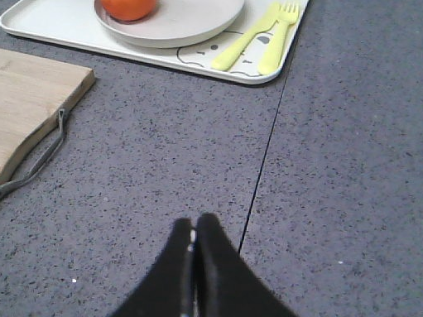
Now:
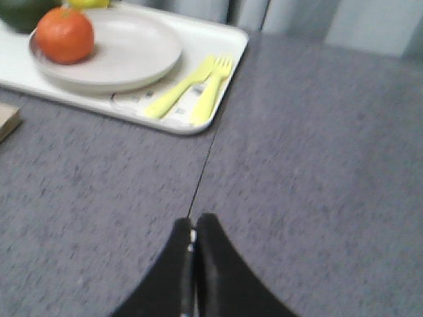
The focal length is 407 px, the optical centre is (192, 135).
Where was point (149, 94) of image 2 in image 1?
[214, 46]
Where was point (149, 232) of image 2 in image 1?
[226, 180]
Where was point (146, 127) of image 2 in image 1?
[215, 79]
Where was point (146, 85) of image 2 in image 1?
[210, 38]
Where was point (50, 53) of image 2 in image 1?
[114, 13]
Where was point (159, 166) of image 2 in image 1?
[230, 117]
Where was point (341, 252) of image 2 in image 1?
out of view
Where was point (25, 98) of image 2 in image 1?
[97, 57]
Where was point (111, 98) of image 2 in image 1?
[177, 52]
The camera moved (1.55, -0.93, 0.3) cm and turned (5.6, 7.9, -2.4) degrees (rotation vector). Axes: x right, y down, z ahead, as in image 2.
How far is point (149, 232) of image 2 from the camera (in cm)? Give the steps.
Same point in image 1: (226, 180)
Lens distortion: small
With the camera's turn undone = (226, 180) rotated by (-5.6, -7.9, 2.4) degrees = (167, 221)
Shift in x = 167 − 149 = 18 px
Pixels from centre = 167 − 192 = -25 px
Depth = (focal length × move right − pixels from centre × move ahead) ÷ shift = (407 × 1.55 − (-25) × 0.3) ÷ 18 = (630.85 − (-7.5)) ÷ 18 = 638.35 ÷ 18 = 35.5 cm
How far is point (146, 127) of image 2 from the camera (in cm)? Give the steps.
Same point in image 1: (215, 79)
Lens distortion: small
With the camera's turn undone = (215, 79) rotated by (-5.6, -7.9, 2.4) degrees = (160, 119)
Shift in x = 160 − 146 = 14 px
Pixels from centre = 160 − 192 = -32 px
Depth = (focal length × move right − pixels from centre × move ahead) ÷ shift = (407 × 1.55 − (-32) × 0.3) ÷ 14 = (630.85 − (-9.6)) ÷ 14 = 640.45 ÷ 14 = 45.7 cm
